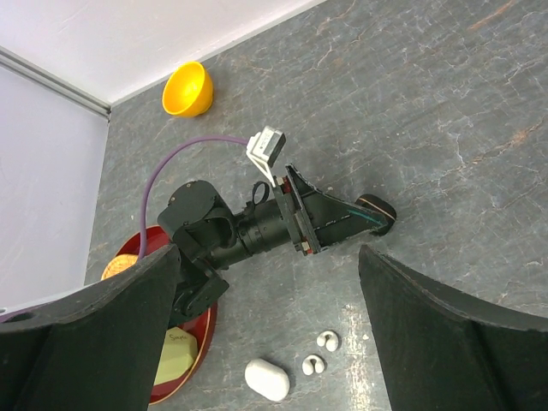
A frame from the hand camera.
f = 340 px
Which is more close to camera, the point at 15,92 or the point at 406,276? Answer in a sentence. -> In the comparison between the point at 15,92 and the point at 406,276, the closer to the camera is the point at 406,276.
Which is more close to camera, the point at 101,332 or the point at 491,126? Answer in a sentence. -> In the comparison between the point at 101,332 and the point at 491,126, the closer to the camera is the point at 101,332.
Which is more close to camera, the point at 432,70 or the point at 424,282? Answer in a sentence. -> In the comparison between the point at 432,70 and the point at 424,282, the closer to the camera is the point at 424,282.
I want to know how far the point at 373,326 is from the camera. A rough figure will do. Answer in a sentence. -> The point at 373,326 is at a depth of 13 cm.
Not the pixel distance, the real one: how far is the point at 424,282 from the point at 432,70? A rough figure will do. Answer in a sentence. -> A straight line from the point at 424,282 to the point at 432,70 would be 44 cm long.
